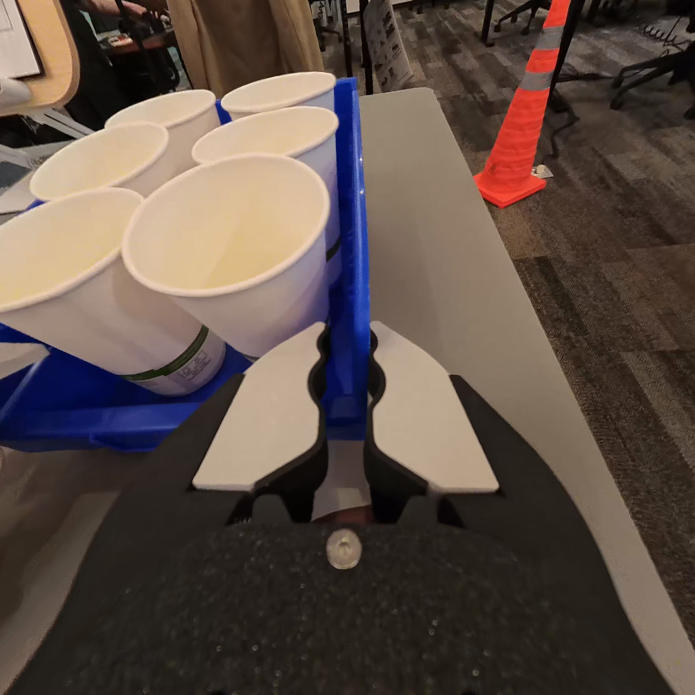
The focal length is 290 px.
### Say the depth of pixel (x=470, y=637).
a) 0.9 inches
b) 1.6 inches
b

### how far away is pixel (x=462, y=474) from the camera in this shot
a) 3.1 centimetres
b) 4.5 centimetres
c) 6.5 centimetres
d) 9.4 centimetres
c

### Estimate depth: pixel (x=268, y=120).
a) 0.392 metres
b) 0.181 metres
b

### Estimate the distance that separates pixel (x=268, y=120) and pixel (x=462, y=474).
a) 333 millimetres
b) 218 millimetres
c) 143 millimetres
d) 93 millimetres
b

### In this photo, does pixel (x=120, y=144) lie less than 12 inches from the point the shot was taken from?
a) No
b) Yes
b

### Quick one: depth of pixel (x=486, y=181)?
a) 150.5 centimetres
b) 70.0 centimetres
a

